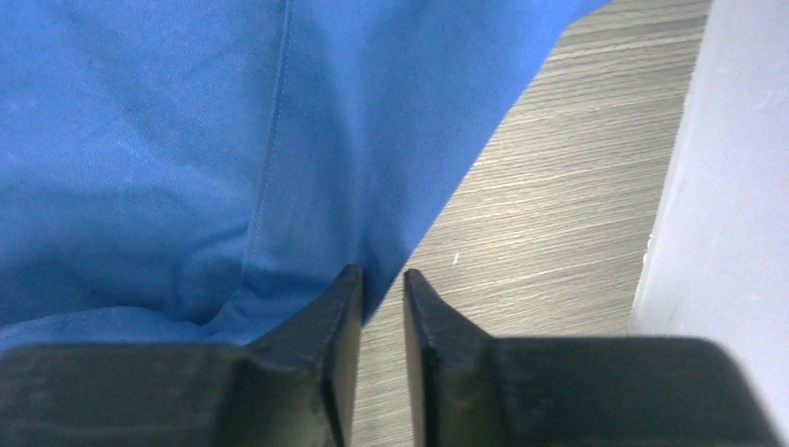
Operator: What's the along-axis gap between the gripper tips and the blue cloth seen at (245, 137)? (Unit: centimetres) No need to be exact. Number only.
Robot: 6
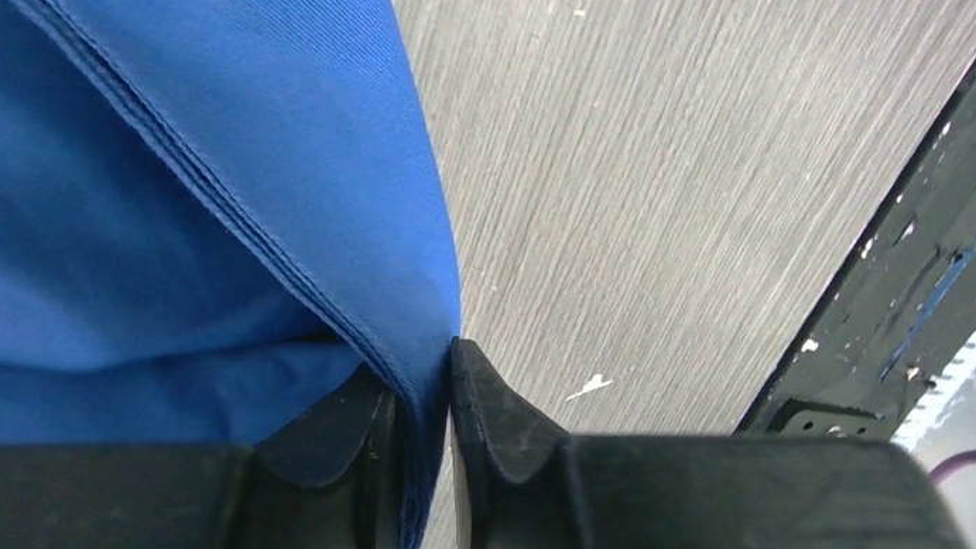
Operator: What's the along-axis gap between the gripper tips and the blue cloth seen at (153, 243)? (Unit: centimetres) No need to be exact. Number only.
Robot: 5
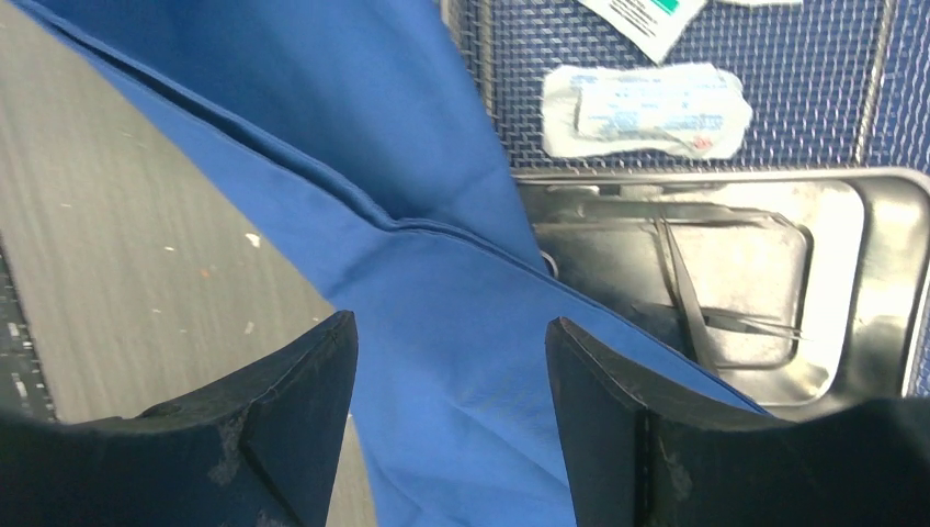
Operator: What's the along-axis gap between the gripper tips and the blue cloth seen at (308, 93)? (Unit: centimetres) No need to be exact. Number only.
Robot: 16
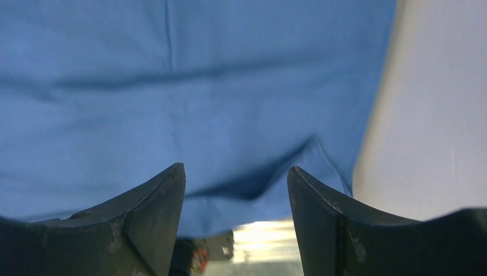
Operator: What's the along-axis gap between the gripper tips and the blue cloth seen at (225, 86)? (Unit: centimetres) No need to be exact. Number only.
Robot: 18
